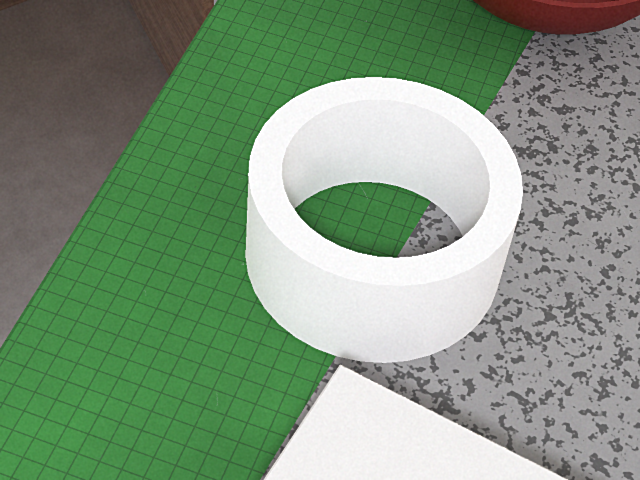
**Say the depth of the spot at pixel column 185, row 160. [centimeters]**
From the lens, the spot at pixel column 185, row 160 is about 54.0 centimeters away.

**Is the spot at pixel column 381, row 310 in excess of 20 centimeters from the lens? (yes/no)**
yes

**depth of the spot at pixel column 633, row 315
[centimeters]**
From the viewpoint of this photo, the spot at pixel column 633, row 315 is 50.6 centimeters away.

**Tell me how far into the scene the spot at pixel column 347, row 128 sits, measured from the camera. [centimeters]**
Measured from the camera, the spot at pixel column 347, row 128 is 51.1 centimeters away.

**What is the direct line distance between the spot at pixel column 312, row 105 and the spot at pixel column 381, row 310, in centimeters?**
The vector from the spot at pixel column 312, row 105 to the spot at pixel column 381, row 310 has a length of 8.8 centimeters.

